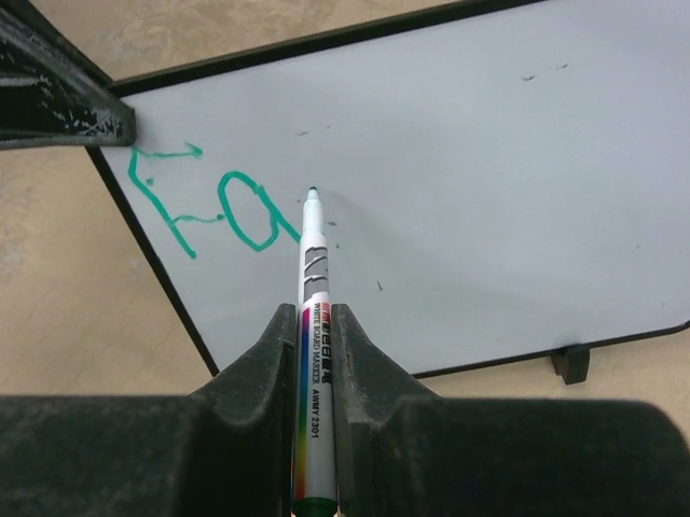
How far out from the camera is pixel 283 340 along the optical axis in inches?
4.23

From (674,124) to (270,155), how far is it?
0.174m

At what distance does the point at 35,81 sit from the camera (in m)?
0.159

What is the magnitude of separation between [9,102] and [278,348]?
14.3 centimetres

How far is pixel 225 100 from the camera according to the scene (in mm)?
183

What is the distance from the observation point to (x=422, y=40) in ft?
0.580

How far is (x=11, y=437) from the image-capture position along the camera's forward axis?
3.1cm

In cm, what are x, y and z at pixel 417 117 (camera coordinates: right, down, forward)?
(3.0, -5.8, 19.6)

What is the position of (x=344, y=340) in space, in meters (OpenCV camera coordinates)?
(0.000, 0.019, 0.109)

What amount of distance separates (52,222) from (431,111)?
0.328 meters

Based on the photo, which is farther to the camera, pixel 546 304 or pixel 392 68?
pixel 546 304

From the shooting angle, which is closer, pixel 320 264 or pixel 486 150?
pixel 320 264

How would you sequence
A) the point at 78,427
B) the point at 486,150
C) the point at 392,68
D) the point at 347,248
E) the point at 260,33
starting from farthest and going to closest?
the point at 260,33 > the point at 347,248 > the point at 486,150 > the point at 392,68 > the point at 78,427

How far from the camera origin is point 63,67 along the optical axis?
0.160 m

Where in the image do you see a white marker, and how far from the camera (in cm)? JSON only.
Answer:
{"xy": [313, 269], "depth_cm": 15.7}

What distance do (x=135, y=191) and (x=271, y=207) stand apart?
0.061 metres

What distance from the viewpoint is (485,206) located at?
225 millimetres

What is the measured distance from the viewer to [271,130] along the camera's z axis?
0.633ft
